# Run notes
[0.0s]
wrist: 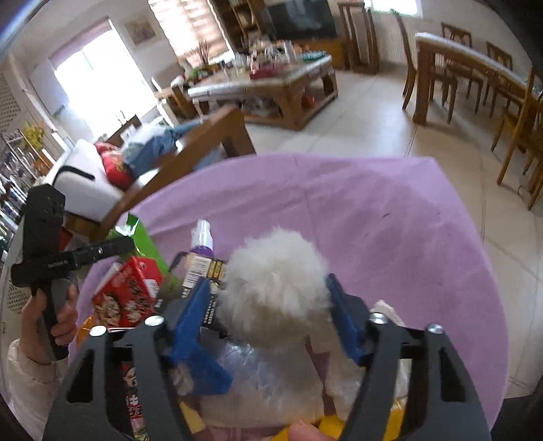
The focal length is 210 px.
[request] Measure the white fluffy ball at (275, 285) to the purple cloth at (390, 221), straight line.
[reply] about 11.4cm
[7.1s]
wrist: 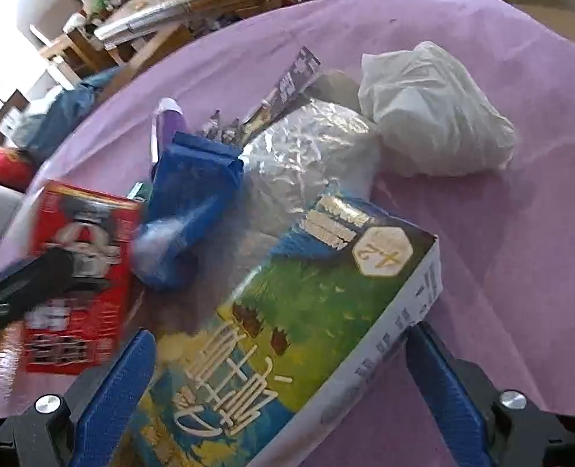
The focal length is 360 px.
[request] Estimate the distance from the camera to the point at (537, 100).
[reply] about 13.5cm
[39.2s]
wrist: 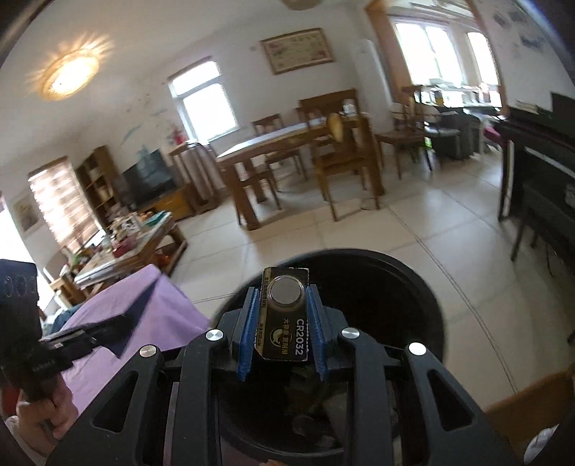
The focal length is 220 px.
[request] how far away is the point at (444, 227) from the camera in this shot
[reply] about 121.0cm
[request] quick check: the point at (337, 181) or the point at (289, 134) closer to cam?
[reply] the point at (289, 134)
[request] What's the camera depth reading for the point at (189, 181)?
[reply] about 305.3cm
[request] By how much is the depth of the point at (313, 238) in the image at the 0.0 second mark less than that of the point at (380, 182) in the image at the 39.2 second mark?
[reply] 156.1cm
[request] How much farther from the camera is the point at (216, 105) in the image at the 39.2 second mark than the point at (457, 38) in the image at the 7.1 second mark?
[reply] 262.1cm
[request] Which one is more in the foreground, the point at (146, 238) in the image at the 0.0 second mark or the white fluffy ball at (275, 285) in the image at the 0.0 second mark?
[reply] the white fluffy ball at (275, 285) in the image at the 0.0 second mark
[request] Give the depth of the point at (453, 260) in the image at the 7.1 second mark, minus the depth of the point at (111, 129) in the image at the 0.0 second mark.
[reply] -200.2cm
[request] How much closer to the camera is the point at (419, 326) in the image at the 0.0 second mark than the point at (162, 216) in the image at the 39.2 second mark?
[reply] 193.9cm
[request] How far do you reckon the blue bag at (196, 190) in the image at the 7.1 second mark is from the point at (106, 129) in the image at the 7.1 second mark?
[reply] about 19.1cm
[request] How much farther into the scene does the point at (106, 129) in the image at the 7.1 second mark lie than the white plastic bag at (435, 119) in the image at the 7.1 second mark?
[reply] about 16.0cm
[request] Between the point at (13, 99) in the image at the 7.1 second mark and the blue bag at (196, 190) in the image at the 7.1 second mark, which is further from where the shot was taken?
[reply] the point at (13, 99) in the image at the 7.1 second mark
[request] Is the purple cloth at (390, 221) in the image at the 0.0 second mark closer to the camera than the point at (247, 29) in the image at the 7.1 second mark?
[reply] yep
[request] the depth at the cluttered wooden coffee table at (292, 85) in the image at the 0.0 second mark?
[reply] about 119.1cm
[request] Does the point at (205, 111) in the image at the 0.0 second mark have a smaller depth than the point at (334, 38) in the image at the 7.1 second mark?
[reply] nope
